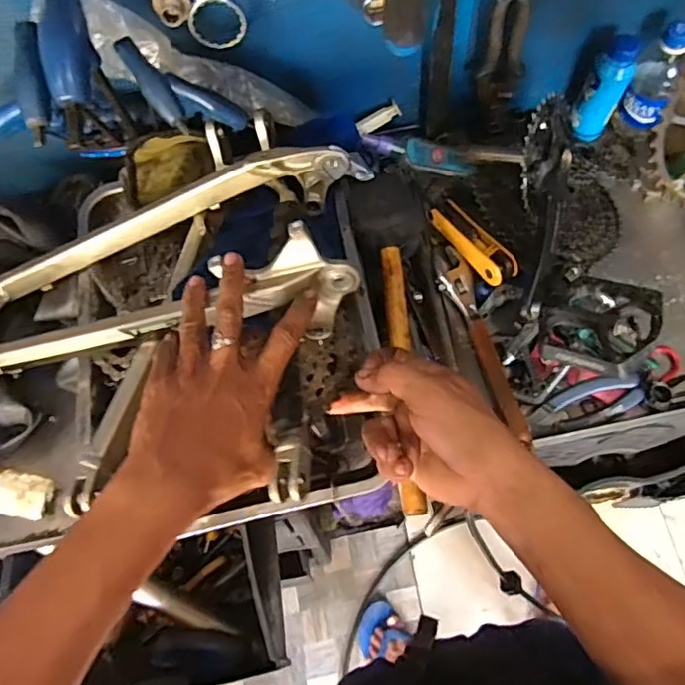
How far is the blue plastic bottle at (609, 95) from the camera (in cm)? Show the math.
Opposite edges: (631, 35), (578, 142)
Real span ≈ 15.2 cm
Span in pixels = √((631 − 578)² + (142 − 35)²) = 119 px
Focal length ≈ 590 px
Distance from the camera = focal length × real span / span in pixels = 590 × 15.2 / 119 = 75.4 cm
